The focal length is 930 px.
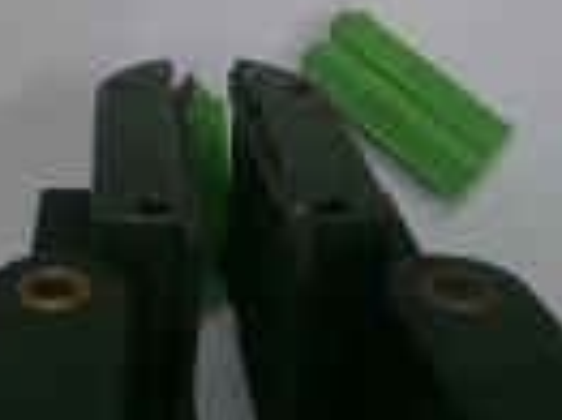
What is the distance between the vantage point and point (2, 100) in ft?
0.367

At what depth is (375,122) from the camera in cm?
11.9

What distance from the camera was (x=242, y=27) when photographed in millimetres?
122

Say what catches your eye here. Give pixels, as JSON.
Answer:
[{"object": "small green ribbed plug", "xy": [212, 165]}]

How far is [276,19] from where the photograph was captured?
0.123 meters

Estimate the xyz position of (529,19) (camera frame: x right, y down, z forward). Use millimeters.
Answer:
(33, -26, 132)

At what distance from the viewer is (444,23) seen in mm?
129

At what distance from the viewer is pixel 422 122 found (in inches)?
4.71

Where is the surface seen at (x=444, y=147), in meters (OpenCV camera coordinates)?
(0.019, -0.008, 0.119)

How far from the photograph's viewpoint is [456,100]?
12.2 centimetres

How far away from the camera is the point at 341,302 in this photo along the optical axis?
0.071 metres
